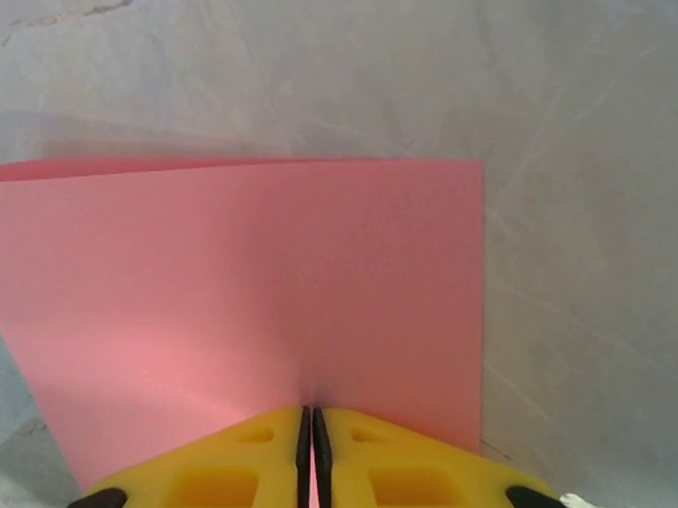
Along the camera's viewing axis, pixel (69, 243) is 0.092 m out.
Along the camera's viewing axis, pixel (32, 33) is 0.081 m out.
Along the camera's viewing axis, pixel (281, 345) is 0.086 m out.
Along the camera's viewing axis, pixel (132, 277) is 0.090 m out.
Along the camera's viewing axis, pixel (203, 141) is 0.077 m out.
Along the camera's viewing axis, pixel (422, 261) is 0.070 m out.
